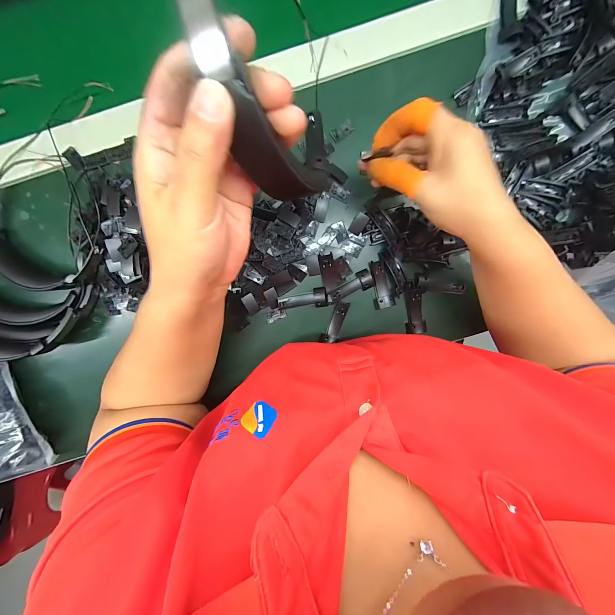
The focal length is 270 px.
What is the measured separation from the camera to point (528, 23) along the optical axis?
30.7 cm

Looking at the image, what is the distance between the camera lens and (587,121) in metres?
0.32

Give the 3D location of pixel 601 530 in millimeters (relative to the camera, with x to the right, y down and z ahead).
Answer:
(141, 107, 132)

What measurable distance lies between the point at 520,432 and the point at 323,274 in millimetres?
237

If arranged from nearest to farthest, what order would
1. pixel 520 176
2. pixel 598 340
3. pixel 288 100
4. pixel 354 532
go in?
pixel 288 100, pixel 354 532, pixel 598 340, pixel 520 176

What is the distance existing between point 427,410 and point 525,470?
0.196ft

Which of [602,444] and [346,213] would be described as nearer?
[602,444]

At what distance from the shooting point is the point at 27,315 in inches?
13.49

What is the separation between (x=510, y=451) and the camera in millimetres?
172

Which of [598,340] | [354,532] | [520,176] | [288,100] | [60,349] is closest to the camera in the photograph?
[288,100]

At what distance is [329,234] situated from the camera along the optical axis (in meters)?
0.34

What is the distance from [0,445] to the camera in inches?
12.35

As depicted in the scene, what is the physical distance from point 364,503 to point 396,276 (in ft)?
0.80

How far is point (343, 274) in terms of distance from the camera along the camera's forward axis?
0.34 metres

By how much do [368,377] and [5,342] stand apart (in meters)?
0.41

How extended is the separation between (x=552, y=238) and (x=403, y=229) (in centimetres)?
16.2

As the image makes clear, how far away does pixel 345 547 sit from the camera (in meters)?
0.15

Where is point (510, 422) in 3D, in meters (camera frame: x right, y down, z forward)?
(0.136, 0.077, 0.184)

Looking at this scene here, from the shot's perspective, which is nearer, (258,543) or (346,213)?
(258,543)

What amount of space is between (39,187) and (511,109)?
55.8 cm

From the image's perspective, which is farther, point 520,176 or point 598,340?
point 520,176

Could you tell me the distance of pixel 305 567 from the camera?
134 millimetres

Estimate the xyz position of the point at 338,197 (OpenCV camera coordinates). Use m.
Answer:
(0.038, -0.134, 0.335)
